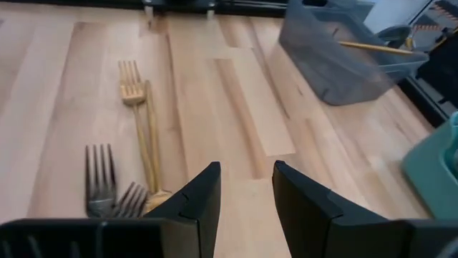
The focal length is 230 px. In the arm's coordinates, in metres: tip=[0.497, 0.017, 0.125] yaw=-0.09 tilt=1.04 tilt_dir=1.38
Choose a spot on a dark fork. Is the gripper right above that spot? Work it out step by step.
Dark fork: pixel (101, 190)
Spot straight below the gripper: (216, 238)
Gap right in the picture ~ -0.110 m
Gap up in the picture ~ 0.035 m
Picture right, in the arm's axes = (cos(yaw), sin(yaw)) = (cos(-0.09), sin(-0.09)) = (0.996, -0.090)
Picture up, in the arm's axes = (-sin(yaw), cos(yaw)) = (0.090, 0.996)
Move = gap right * picture right + gap up * picture up = -0.110 * (0.996, -0.090) + 0.035 * (0.090, 0.996) = (-0.106, 0.045) m
Goal = tip + move = (0.497, 0.017) + (-0.106, 0.045) = (0.391, 0.062) m
Length of the move = sqrt((-0.106)**2 + 0.045**2) = 0.115 m
Lined up (within 0.02 m)? 0.115 >= 0.02, so no
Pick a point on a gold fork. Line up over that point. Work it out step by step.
Gold fork: pixel (132, 89)
Spot straight below the gripper: (216, 238)
Gap right in the picture ~ -0.111 m
Gap up in the picture ~ 0.162 m
Picture right, in the arm's axes = (cos(yaw), sin(yaw)) = (cos(-0.09), sin(-0.09)) = (0.996, -0.090)
Picture up, in the arm's axes = (-sin(yaw), cos(yaw)) = (0.090, 0.996)
Move = gap right * picture right + gap up * picture up = -0.111 * (0.996, -0.090) + 0.162 * (0.090, 0.996) = (-0.096, 0.171) m
Goal = tip + move = (0.497, 0.017) + (-0.096, 0.171) = (0.401, 0.188) m
Length of the move = sqrt((-0.096)**2 + 0.171**2) = 0.196 m
Lined up before the move (within 0.02 m)? 0.196 >= 0.02, so no
